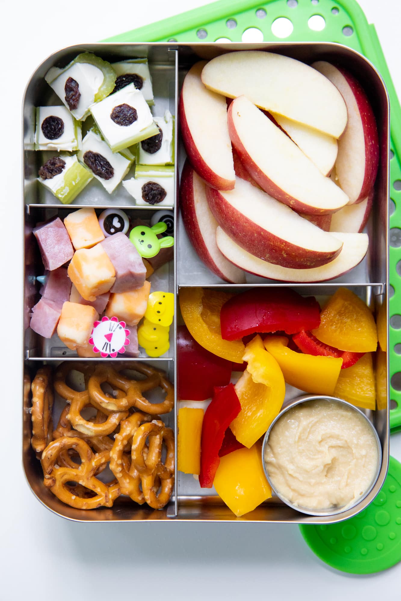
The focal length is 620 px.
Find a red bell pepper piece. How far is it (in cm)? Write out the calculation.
Position in the image: (216, 431)
Edge pixels: (202, 487), (229, 384)
Size in pixels = sqrt((229 - 202)^2 + (487 - 384)^2) = 106 px
Physical size: about 4.7 cm
Distance from the camera = focal length * physical size / size in pixels = 620 * 4.7 / 106 = 27.5 cm
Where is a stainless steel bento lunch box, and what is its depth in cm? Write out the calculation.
Position in the image: (195, 269)
Edge pixels: (185, 518), (206, 46)
Size in pixels = sqrt((206 - 185)^2 + (518 - 46)^2) = 472 px
Physical size: about 21.4 cm
Distance from the camera = focal length * physical size / size in pixels = 620 * 21.4 / 472 = 28.1 cm
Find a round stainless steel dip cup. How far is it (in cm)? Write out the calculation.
Position in the image: (336, 508)
Edge pixels: (311, 395), (330, 514)
Size in pixels = sqrt((330 - 311)^2 + (514 - 395)^2) = 121 px
Physical size: about 5.2 cm
Distance from the camera = focal length * physical size / size in pixels = 620 * 5.2 / 121 = 26.6 cm
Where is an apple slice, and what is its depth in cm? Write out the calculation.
Position in the image: (296, 275)
Edge pixels: (223, 253), (361, 259)
Size in pixels = sqrt((361 - 223)^2 + (259 - 253)^2) = 138 px
Physical size: about 6.0 cm
Distance from the camera = focal length * physical size / size in pixels = 620 * 6.0 / 138 = 27.0 cm
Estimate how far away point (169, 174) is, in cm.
27.3
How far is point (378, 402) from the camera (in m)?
0.281
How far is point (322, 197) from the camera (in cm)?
25.8
